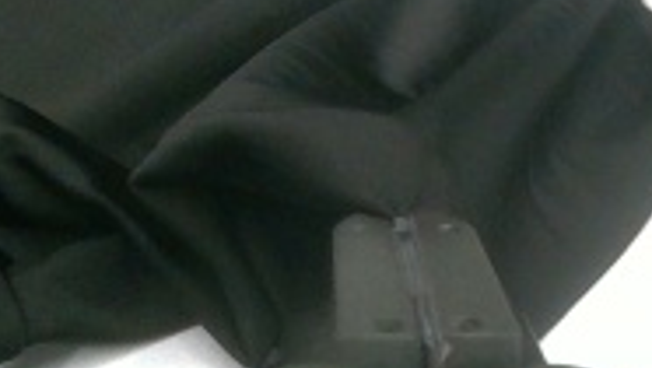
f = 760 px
**Question:** For the spot at pixel (243, 26) and the spot at pixel (43, 155), which is farther from the camera?
[A] the spot at pixel (243, 26)
[B] the spot at pixel (43, 155)
**Answer:** [A] the spot at pixel (243, 26)

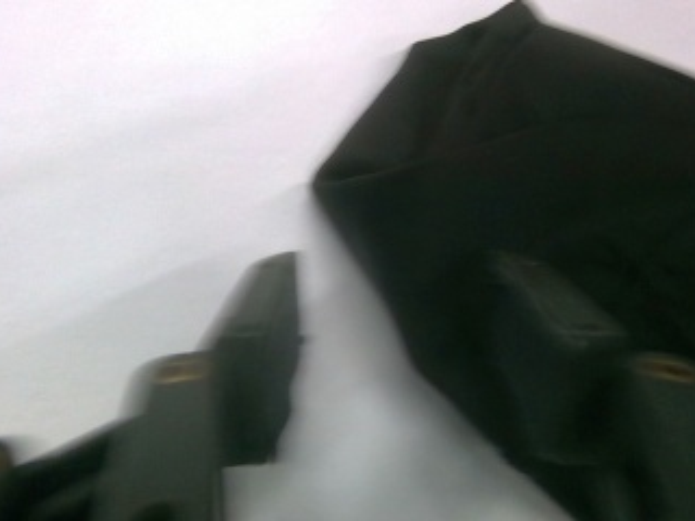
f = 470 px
**Question:** For the spot at pixel (203, 248) and the black cloth seen at (596, 163), which is farther from the camera?
[A] the spot at pixel (203, 248)
[B] the black cloth seen at (596, 163)
**Answer:** [B] the black cloth seen at (596, 163)

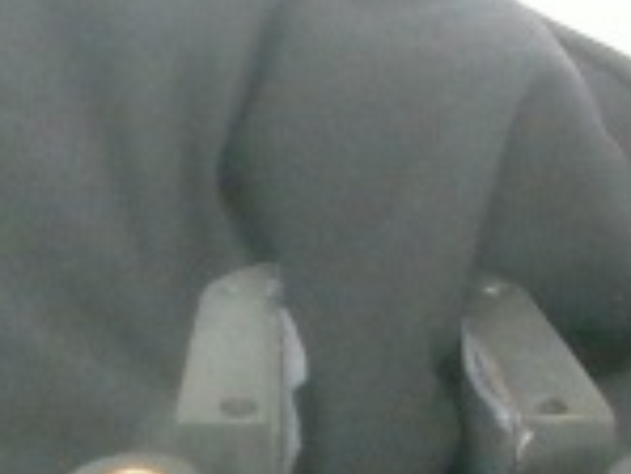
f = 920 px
**Question:** For the spot at pixel (95, 196) and the spot at pixel (459, 222), which is farther from the camera?
[A] the spot at pixel (459, 222)
[B] the spot at pixel (95, 196)
**Answer:** [B] the spot at pixel (95, 196)

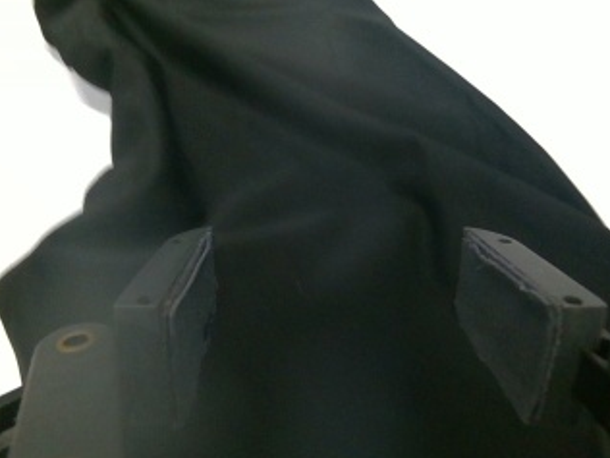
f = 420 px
**Question:** For the black cloth seen at (325, 192) and the spot at pixel (381, 58), which is farther from the camera?
[A] the black cloth seen at (325, 192)
[B] the spot at pixel (381, 58)
**Answer:** [B] the spot at pixel (381, 58)

